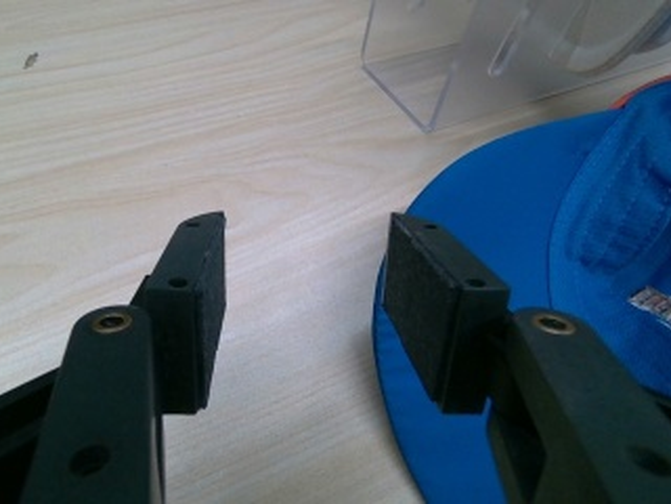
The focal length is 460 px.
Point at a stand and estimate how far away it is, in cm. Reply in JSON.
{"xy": [483, 53], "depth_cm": 19.7}
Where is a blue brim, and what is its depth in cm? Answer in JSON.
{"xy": [546, 198], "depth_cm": 15.6}
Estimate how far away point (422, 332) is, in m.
0.09
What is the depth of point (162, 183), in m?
0.20
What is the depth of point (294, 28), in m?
0.28
